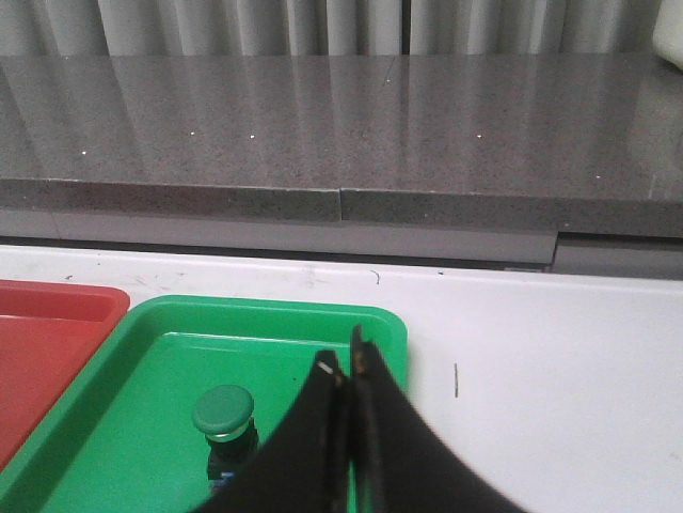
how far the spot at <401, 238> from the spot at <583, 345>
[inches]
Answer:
8.1
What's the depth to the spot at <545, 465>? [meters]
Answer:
0.370
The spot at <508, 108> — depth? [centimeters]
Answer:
75.2
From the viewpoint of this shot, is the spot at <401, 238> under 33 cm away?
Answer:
No
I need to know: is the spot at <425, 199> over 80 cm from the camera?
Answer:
No
